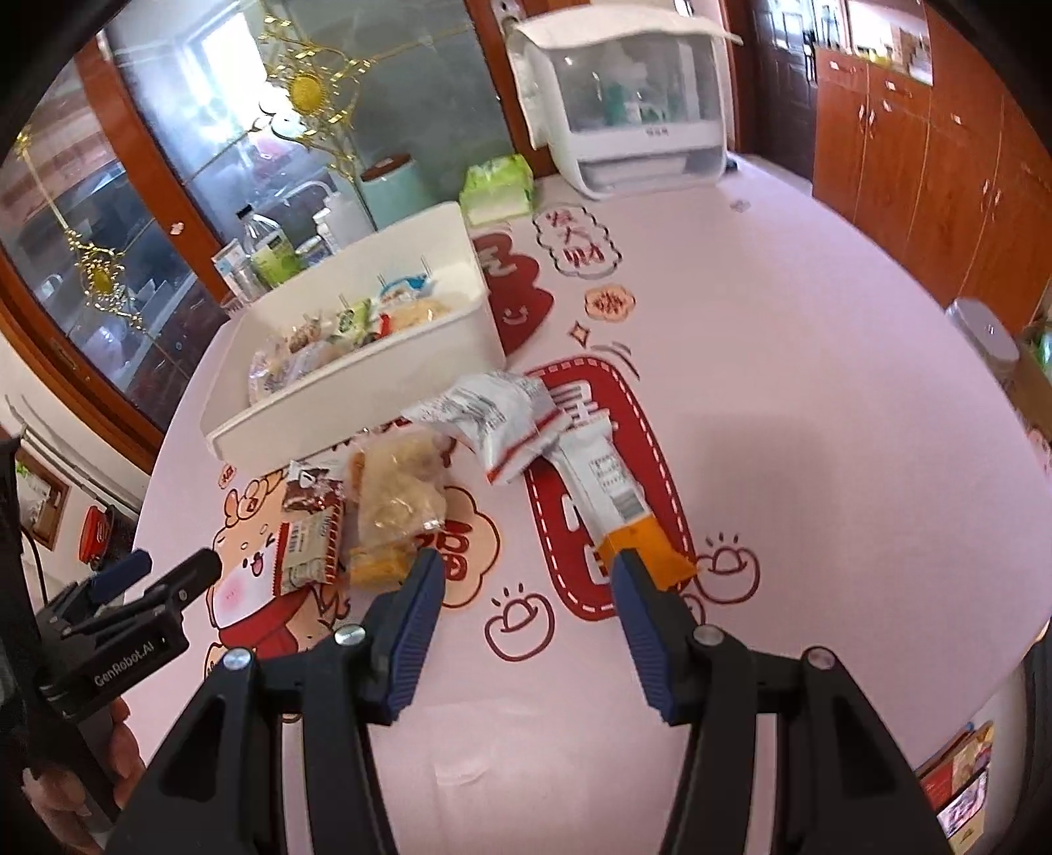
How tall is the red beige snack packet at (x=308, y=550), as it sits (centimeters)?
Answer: 2.3 cm
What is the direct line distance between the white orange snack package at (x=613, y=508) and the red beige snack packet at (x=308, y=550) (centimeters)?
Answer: 23.0 cm
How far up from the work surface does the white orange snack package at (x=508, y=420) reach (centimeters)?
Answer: 6.3 cm
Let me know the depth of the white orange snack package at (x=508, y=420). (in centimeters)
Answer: 24.6 cm
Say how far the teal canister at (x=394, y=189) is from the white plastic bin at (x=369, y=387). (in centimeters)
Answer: 40.6 cm
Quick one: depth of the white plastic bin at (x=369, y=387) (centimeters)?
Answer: 30.3 cm
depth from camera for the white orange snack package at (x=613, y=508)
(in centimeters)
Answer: 23.6 cm
